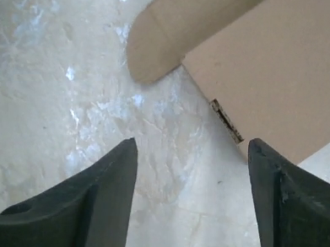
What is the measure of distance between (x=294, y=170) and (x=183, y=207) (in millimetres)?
164

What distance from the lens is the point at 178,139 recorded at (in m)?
0.251

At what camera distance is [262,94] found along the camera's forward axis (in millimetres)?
190

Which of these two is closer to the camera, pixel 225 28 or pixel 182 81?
pixel 225 28

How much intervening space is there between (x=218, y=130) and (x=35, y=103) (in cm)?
13.9

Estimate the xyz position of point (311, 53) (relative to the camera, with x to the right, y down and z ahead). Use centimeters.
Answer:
(8.5, -4.1, 18.5)

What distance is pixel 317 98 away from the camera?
18.7cm

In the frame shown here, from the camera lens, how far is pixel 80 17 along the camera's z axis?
0.248 meters

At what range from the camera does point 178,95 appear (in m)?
0.247

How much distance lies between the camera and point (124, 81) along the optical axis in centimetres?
25.0

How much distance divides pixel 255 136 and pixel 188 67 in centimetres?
5.6

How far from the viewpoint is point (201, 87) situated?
0.632 ft

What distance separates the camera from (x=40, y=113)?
0.259 meters

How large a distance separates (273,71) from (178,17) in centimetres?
8.9

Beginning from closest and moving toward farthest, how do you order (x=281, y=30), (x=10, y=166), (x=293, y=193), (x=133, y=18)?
1. (x=293, y=193)
2. (x=281, y=30)
3. (x=133, y=18)
4. (x=10, y=166)

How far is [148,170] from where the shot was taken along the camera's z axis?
25.5cm

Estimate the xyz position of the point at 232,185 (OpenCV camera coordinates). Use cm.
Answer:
(5.2, 4.7, 25.0)

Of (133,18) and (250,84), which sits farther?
(133,18)

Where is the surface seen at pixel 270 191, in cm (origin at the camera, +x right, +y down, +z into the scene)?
(3.6, 2.3, 11.0)

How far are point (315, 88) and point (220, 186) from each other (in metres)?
0.105

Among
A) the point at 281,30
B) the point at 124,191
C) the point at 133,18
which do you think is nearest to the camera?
the point at 124,191

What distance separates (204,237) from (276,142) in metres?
0.106

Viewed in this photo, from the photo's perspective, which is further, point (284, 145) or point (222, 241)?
point (222, 241)
